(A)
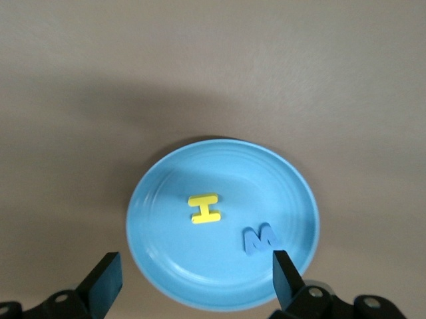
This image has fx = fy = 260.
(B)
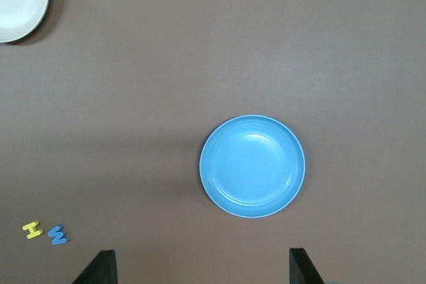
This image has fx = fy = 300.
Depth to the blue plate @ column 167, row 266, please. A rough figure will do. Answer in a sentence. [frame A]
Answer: That's 291 mm.
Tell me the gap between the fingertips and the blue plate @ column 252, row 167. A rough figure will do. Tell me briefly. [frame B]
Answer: 412 mm in a straight line.
